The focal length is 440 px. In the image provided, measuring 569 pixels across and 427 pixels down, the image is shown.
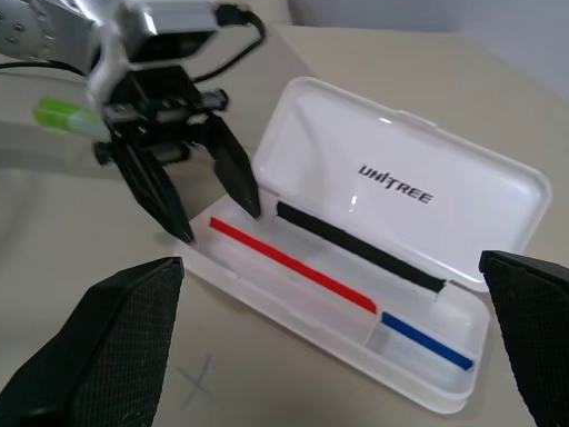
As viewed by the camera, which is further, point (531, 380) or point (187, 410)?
point (187, 410)

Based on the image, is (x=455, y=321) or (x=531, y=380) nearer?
(x=531, y=380)

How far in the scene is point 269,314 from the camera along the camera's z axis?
25.4cm

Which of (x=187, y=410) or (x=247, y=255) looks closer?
(x=187, y=410)

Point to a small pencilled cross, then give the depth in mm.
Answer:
(200, 378), 220 mm

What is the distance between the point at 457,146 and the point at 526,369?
22.4 cm

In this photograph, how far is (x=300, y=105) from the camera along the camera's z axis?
12.55 inches

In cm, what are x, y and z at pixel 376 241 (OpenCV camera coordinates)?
(6.4, 2.0, 30.3)

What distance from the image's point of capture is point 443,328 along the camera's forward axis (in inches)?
10.41

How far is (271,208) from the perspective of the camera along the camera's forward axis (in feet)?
1.09

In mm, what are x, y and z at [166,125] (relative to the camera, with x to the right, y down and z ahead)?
(-72, -54, 272)

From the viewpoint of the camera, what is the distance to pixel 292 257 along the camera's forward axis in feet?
0.97

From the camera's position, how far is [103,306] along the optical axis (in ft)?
0.23

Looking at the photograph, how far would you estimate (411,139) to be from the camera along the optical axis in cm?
29.2

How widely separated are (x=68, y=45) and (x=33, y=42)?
0.02m

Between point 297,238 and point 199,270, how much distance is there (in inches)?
3.06

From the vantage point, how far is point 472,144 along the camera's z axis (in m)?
0.28

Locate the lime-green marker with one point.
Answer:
(65,113)

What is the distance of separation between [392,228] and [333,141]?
7.4 cm
